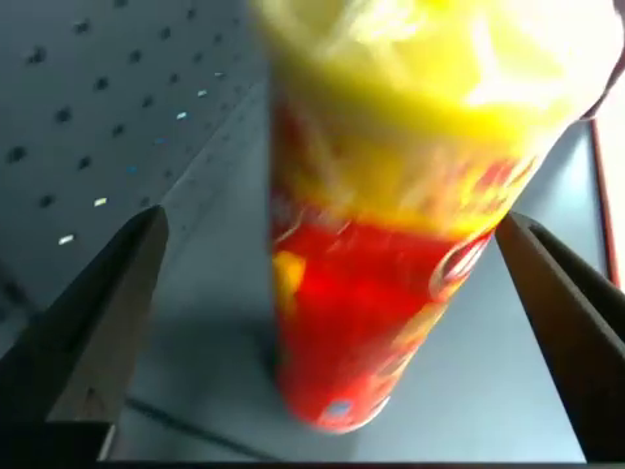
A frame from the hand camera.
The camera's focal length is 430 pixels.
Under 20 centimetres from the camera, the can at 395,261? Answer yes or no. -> yes
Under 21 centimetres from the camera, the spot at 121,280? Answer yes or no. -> yes
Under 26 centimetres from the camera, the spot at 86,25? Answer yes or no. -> yes
